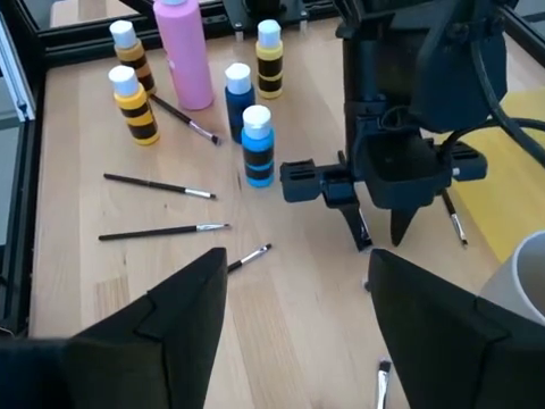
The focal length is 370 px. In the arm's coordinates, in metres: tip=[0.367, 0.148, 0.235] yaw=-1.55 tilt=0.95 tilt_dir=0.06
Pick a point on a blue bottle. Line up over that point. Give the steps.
Blue bottle: at (258, 132)
Where the gripper would land: (293, 383)
Error right in the image ≈ -0.029 m
Error up in the image ≈ 0.212 m
Image right, in the arm's axes = (cos(yaw), sin(yaw)) = (cos(-1.55), sin(-1.55)) = (0.021, -1.000)
Image up, in the arm's axes = (-sin(yaw), cos(yaw)) = (1.000, 0.021)
Move = error right * image right + error up * image up = -0.029 * (0.021, -1.000) + 0.212 * (1.000, 0.021) = (0.211, 0.033) m
Goal = tip + move = (0.367, 0.148) + (0.211, 0.033) = (0.578, 0.181) m
Distance to move = sqrt(0.211^2 + 0.033^2) = 0.214 m
Lined up before moving (within 0.02 m)? 0.214 >= 0.02, so no
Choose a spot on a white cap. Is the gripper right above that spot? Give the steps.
White cap: at (237, 73)
Where the gripper would land: (293, 383)
Error right in the image ≈ -0.051 m
Error up in the image ≈ 0.285 m
Image right, in the arm's axes = (cos(yaw), sin(yaw)) = (cos(-1.55), sin(-1.55)) = (0.021, -1.000)
Image up, in the arm's axes = (-sin(yaw), cos(yaw)) = (1.000, 0.021)
Move = error right * image right + error up * image up = -0.051 * (0.021, -1.000) + 0.285 * (1.000, 0.021) = (0.284, 0.057) m
Goal = tip + move = (0.367, 0.148) + (0.284, 0.057) = (0.651, 0.205) m
Distance to move = sqrt(0.284^2 + 0.057^2) = 0.290 m
Lined up (within 0.02 m)? 0.290 >= 0.02, so no
